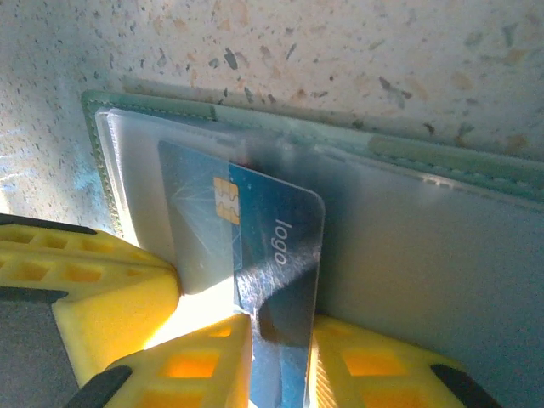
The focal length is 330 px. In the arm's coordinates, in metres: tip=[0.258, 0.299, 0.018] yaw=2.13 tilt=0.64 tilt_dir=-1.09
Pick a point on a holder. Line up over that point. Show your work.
Holder: at (442, 166)
Going straight down, the gripper lands at: (278, 331)
Error right in the image ≈ 0.033 m
Error up in the image ≈ 0.051 m
Image right, in the arm's axes = (cos(yaw), sin(yaw)) = (cos(2.13), sin(2.13)) = (-0.531, 0.848)
Image up, in the arm's axes = (-sin(yaw), cos(yaw)) = (-0.848, -0.531)
Move = error right * image right + error up * image up = 0.033 * (-0.531, 0.848) + 0.051 * (-0.848, -0.531) = (-0.061, 0.001) m
Target = tip + move = (0.258, 0.299) + (-0.061, 0.001) = (0.197, 0.300) m
Length of the move = sqrt((-0.061)^2 + 0.001^2) = 0.061 m
Lined up already (within 0.02 m)? 0.061 >= 0.02, so no
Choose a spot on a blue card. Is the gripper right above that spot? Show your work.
Blue card: at (256, 239)
Going straight down, the gripper lands at: (278, 331)
Error right in the image ≈ -0.003 m
Error up in the image ≈ 0.029 m
Image right, in the arm's axes = (cos(yaw), sin(yaw)) = (cos(2.13), sin(2.13)) = (-0.531, 0.848)
Image up, in the arm's axes = (-sin(yaw), cos(yaw)) = (-0.848, -0.531)
Move = error right * image right + error up * image up = -0.003 * (-0.531, 0.848) + 0.029 * (-0.848, -0.531) = (-0.023, -0.018) m
Target = tip + move = (0.258, 0.299) + (-0.023, -0.018) = (0.235, 0.281) m
Length of the move = sqrt((-0.023)^2 + (-0.018)^2) = 0.029 m
Lined up (within 0.02 m)? 0.029 >= 0.02, so no
